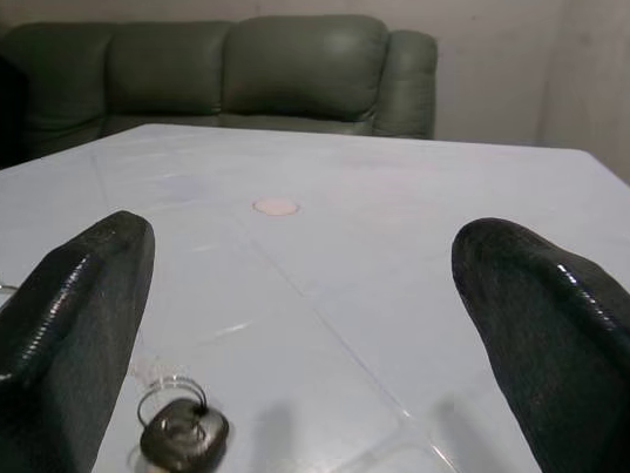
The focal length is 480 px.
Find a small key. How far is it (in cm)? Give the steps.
Location: (184, 440)
Endpoints: (140, 443), (220, 460)
Span in pixels = sqrt((220 - 140)^2 + (460 - 443)^2) = 82 px
Actual span: about 3.3 cm
Depth = focal length * actual span / span in pixels = 480 * 3.3 / 82 = 19.3 cm
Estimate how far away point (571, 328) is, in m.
0.066
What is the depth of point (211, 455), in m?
0.190
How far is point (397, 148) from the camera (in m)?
0.804
